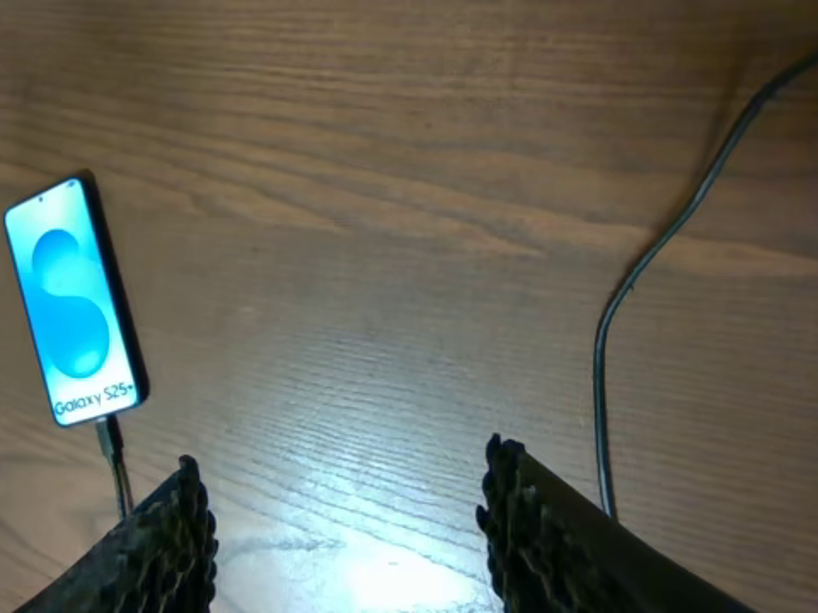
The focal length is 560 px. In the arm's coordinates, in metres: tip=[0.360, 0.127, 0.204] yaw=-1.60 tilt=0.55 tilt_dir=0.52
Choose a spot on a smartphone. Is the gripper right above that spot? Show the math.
Smartphone: at (55, 223)
Where the gripper would land: (451, 382)
Gap right in the picture ≈ -0.258 m
Gap up in the picture ≈ 0.097 m
Picture right, in the arm's axes = (cos(yaw), sin(yaw)) = (cos(-1.60), sin(-1.60)) = (-0.029, -1.000)
Picture up, in the arm's axes = (-sin(yaw), cos(yaw)) = (1.000, -0.029)
Move = gap right · picture right + gap up · picture up = -0.258 · (-0.029, -1.000) + 0.097 · (1.000, -0.029) = (0.104, 0.255) m
Target = tip + move = (0.360, 0.127) + (0.104, 0.255) = (0.464, 0.382) m
Distance to move = √(0.104² + 0.255²) = 0.275 m
Lined up (within 0.02 m)? 0.275 ≥ 0.02, so no
